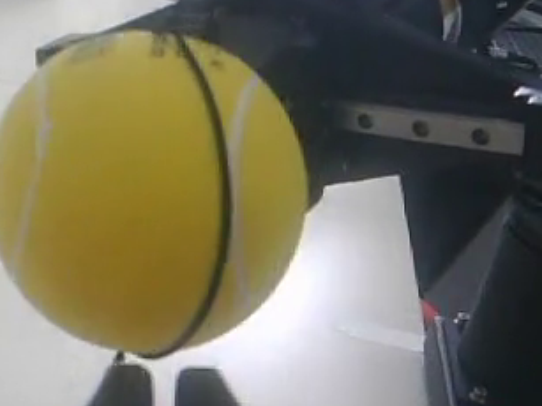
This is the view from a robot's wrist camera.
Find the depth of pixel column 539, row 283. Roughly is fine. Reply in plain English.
In camera coordinates, pixel column 539, row 283 has a depth of 44 centimetres.
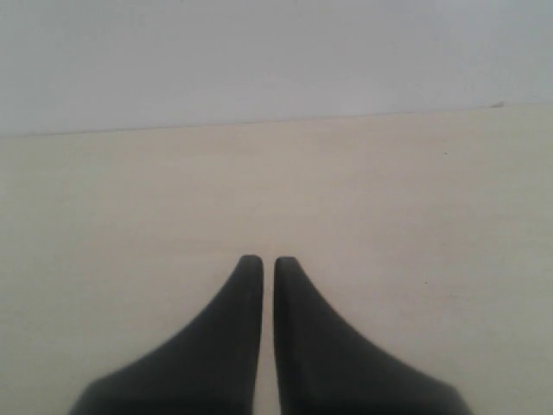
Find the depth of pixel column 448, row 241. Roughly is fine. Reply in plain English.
In camera coordinates, pixel column 448, row 241 has a depth of 41 centimetres.
